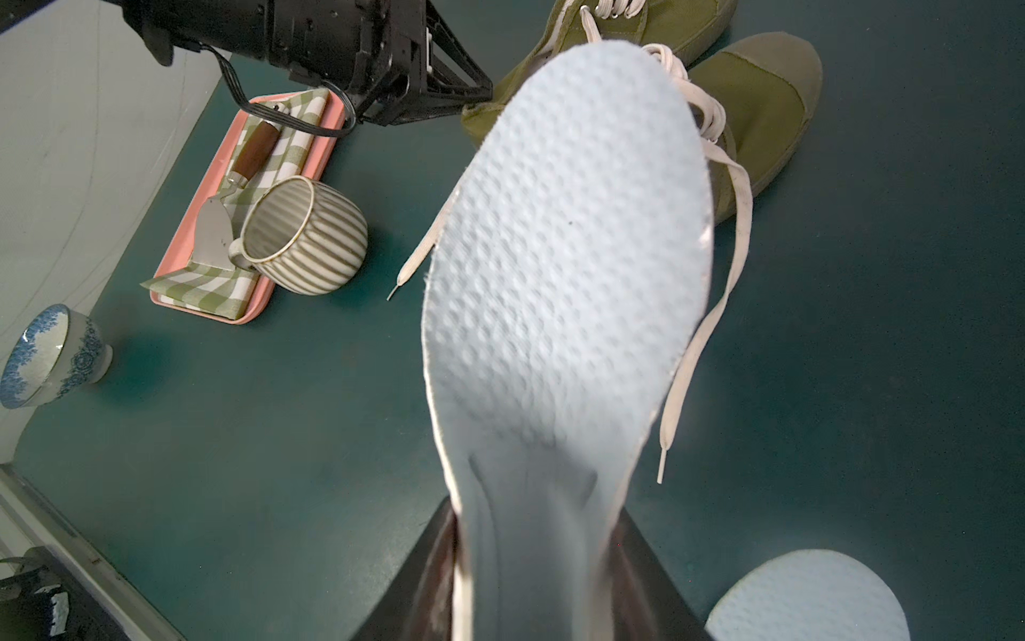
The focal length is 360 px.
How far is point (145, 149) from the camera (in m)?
0.585
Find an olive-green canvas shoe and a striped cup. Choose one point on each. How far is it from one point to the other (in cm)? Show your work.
Olive-green canvas shoe: pixel (685, 25), depth ≈ 31.4 cm
Striped cup: pixel (300, 241), depth ≈ 32.1 cm
Gap in the image plane ≈ 38.3 cm
Depth gap = 32.1 - 31.4 = 0.7 cm
Distance = √(gap in the image plane² + depth gap²) = √(38.3² + 0.7²) = 38.3 cm
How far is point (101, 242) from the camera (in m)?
0.556
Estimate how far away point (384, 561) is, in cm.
28.1
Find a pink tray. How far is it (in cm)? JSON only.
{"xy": [179, 250], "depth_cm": 49.3}
